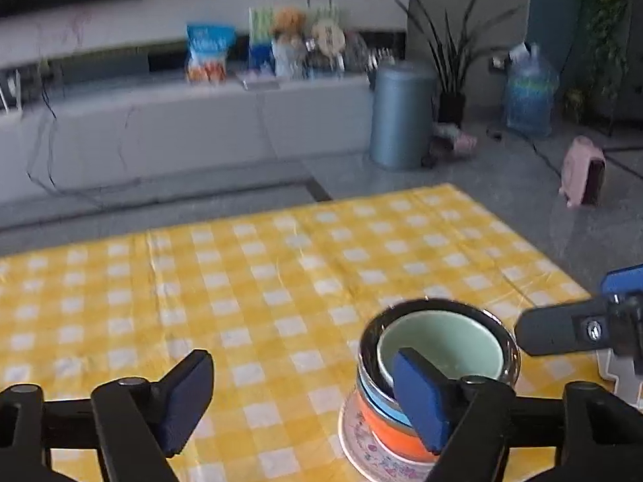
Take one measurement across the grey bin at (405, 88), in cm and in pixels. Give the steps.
Actual size ≈ 23.7 cm
Edge pixels: (373, 113), (433, 118)
Size in the image = √((433 − 373)² + (118 − 113)²) = 60 px
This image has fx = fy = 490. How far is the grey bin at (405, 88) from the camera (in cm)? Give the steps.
Distance = focal length × actual size ÷ size in the image = 490 × 23.7 ÷ 60 = 193.6 cm
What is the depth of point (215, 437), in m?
0.414
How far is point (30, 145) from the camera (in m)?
1.597
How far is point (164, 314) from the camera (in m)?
0.558
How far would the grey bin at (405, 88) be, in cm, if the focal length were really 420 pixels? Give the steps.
Distance = focal length × actual size ÷ size in the image = 420 × 23.7 ÷ 60 = 165.9 cm
